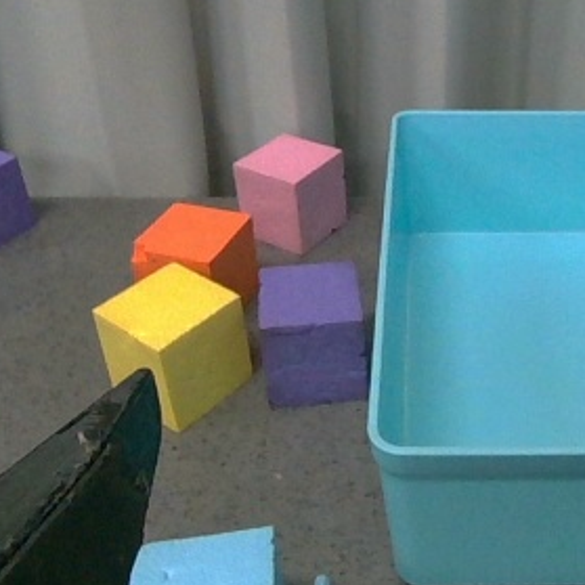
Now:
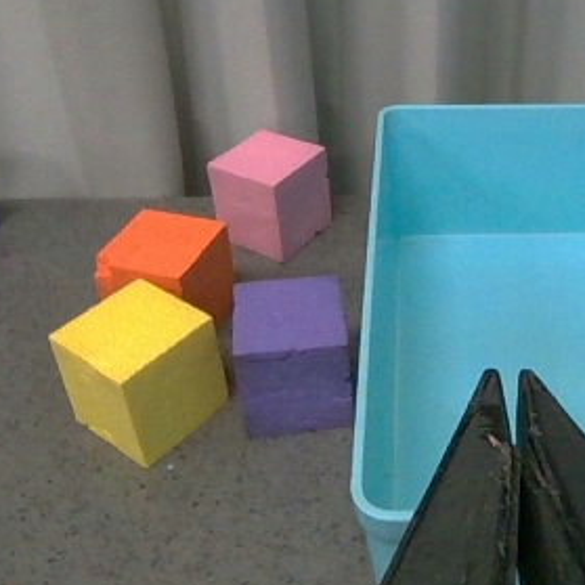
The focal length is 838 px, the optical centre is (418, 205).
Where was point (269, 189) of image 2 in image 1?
[290, 187]
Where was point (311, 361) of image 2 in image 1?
[329, 336]
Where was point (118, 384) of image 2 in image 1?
[156, 351]
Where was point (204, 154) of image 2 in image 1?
[228, 156]
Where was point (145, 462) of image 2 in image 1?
[177, 427]
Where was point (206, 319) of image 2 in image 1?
[235, 297]
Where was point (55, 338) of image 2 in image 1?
[98, 312]
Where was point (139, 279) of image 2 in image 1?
[173, 263]
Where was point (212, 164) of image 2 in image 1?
[238, 164]
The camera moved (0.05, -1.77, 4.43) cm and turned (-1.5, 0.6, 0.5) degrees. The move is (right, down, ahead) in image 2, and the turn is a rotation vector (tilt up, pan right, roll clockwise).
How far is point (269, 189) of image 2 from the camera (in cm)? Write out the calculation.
Same point in image 1: (290, 187)
Lens distortion: small
With the camera's turn undone = (290, 187) rotated by (1.5, -0.6, -0.5) degrees = (281, 166)
Parallax in y = 166 - 189 = -23 px
Pixels from centre = 166 - 205 = -39 px
Depth = (focal length * move down - pixels from centre * move ahead) / parallax = (838 * (-1.77) - (-39) * 4.43) / (-23) = (-1483.26 - (-172.77)) / (-23) = -1310.49 / (-23) = 57.0 cm
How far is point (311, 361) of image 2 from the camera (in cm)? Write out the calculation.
Same point in image 1: (329, 336)
Lens distortion: small
With the camera's turn undone = (329, 336) rotated by (1.5, -0.6, -0.5) degrees = (322, 315)
Parallax in y = 315 - 361 = -46 px
Pixels from centre = 315 - 205 = 110 px
Depth = (focal length * move down - pixels from centre * move ahead) / parallax = (838 * (-1.77) - 110 * 4.43) / (-46) = (-1483.26 - 487.3) / (-46) = -1970.56 / (-46) = 42.8 cm
